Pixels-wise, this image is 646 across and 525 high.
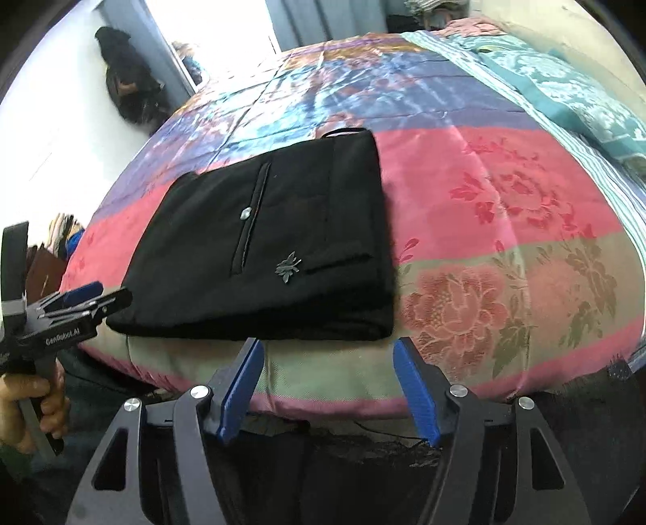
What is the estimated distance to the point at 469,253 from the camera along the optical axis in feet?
0.727

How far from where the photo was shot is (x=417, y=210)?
0.266 m

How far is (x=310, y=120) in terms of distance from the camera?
0.444 metres

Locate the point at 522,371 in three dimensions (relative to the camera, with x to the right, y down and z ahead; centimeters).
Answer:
(17.8, 8.5, 16.2)

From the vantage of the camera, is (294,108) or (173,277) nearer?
(173,277)

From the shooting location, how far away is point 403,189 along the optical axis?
0.940 feet

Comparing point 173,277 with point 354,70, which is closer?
point 173,277

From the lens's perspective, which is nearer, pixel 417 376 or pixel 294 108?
pixel 417 376

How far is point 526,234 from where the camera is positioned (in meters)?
0.210

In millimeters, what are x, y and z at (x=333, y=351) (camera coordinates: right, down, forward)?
(6, 67, 217)

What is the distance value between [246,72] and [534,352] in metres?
1.643

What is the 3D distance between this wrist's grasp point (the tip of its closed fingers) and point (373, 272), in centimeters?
6.6

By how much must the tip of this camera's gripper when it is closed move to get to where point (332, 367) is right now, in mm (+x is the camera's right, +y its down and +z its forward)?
(4, 44, 83)

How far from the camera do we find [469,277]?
0.682 ft

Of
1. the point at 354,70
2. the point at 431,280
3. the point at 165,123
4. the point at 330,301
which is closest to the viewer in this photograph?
the point at 330,301

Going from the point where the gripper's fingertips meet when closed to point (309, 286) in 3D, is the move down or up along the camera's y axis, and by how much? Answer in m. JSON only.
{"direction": "up", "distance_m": 0.030}

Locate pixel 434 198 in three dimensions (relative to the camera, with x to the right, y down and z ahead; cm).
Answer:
(13.0, -9.5, 26.9)

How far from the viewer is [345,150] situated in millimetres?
225

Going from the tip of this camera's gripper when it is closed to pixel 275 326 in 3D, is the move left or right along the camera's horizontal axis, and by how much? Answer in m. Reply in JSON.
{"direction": "left", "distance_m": 0.045}

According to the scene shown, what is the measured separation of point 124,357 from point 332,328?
348mm

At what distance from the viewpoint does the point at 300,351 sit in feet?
0.732

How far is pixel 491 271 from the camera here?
0.669 ft

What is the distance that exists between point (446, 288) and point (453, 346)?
0.053m

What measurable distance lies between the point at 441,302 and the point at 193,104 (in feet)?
4.641

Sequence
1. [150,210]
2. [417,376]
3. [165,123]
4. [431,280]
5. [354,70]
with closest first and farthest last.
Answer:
[417,376], [431,280], [150,210], [354,70], [165,123]

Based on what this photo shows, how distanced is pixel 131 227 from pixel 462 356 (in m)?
0.654

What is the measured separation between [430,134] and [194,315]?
0.425 meters
